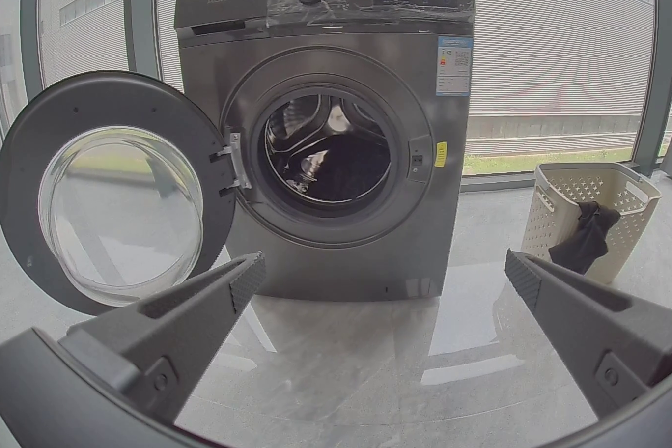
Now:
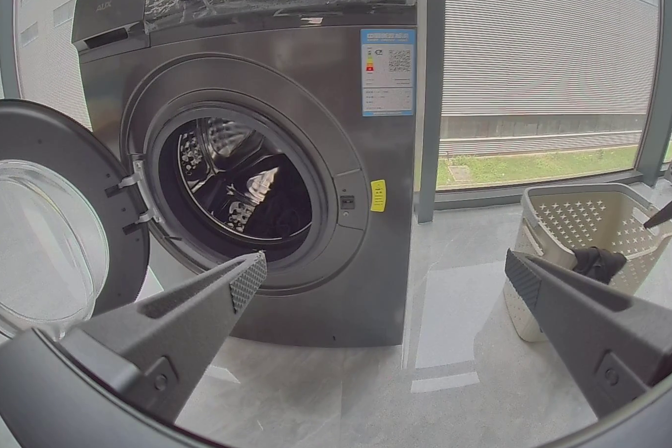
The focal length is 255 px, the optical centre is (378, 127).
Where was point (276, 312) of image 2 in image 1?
[341, 265]
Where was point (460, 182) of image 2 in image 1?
[473, 172]
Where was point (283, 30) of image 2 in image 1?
[384, 33]
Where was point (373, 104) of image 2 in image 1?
[443, 87]
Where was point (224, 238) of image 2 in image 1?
[298, 201]
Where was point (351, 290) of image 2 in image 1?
[410, 238]
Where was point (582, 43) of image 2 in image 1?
[583, 47]
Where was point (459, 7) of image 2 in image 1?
[479, 15]
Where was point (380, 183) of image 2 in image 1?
[443, 145]
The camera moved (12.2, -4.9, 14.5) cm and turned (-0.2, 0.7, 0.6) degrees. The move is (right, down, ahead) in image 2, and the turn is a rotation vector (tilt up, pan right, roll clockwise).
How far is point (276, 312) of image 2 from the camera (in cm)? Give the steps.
In image 1: (341, 265)
Lens distortion: too large to triangulate
Estimated depth ≈ 45.3 cm
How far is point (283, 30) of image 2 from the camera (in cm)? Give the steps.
In image 1: (384, 33)
Lens distortion: too large to triangulate
Estimated depth ≈ 29.0 cm
